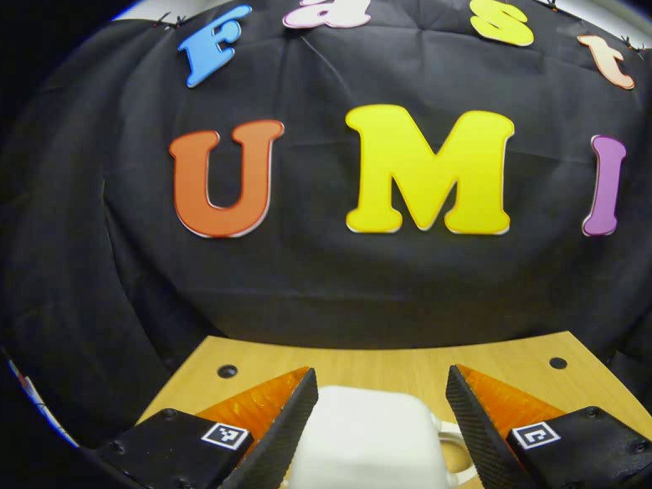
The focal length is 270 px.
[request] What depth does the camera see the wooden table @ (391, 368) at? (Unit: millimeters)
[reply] 515 mm
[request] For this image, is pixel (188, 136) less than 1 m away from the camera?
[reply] Yep
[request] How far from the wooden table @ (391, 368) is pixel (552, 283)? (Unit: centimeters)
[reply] 45 cm
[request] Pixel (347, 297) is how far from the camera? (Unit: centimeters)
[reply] 55 cm
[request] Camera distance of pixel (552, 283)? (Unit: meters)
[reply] 0.45 m
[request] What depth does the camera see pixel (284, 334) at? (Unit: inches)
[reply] 24 in
